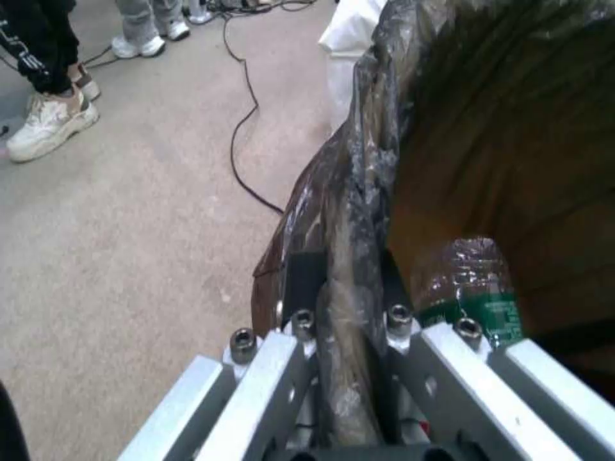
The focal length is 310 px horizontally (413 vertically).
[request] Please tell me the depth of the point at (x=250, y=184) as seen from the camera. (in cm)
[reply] 87.9
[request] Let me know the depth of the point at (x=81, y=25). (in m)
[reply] 1.881
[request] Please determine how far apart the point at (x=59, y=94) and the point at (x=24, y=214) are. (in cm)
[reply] 38.3
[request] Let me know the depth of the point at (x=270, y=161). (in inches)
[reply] 36.7
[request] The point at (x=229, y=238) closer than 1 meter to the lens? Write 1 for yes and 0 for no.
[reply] 1
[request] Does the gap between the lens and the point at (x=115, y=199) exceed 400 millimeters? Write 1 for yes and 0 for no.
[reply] 1
